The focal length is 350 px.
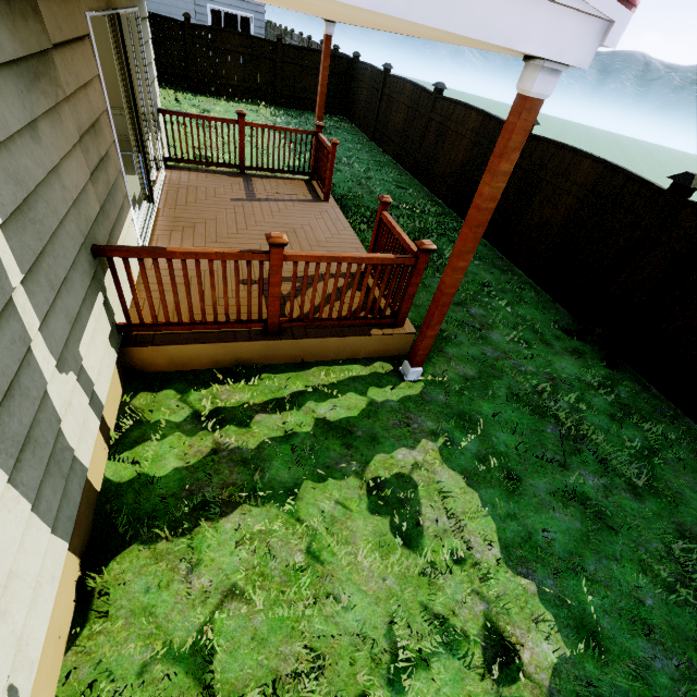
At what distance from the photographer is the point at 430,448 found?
3.33 metres

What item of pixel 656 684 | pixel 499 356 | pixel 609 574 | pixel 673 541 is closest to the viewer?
pixel 656 684

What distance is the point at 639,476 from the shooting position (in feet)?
11.6

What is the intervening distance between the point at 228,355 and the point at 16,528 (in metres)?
2.12

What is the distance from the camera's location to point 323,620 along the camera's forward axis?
7.27 ft

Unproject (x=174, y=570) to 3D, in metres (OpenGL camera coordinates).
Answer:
(-1.13, -1.44, -2.26)

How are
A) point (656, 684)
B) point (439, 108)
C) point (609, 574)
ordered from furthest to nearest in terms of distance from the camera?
point (439, 108)
point (609, 574)
point (656, 684)

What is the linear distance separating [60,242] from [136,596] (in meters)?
2.20

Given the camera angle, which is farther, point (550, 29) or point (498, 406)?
point (498, 406)

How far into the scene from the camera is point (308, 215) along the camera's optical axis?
19.5 ft

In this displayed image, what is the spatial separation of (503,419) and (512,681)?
2166 millimetres

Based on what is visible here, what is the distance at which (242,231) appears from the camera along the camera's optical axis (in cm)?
507

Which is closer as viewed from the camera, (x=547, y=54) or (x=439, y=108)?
(x=547, y=54)

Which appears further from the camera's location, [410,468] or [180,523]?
[410,468]

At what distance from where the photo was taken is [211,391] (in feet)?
11.0

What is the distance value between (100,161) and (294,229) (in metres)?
2.81

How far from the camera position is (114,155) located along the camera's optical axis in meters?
3.32

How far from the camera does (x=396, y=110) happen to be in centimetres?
1093

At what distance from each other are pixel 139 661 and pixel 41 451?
129cm

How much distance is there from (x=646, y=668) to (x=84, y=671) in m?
3.47

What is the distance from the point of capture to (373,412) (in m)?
3.52

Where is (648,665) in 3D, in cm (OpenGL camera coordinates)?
(202, -214, -235)

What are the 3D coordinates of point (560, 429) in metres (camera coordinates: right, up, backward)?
(2.29, -0.88, -3.76)
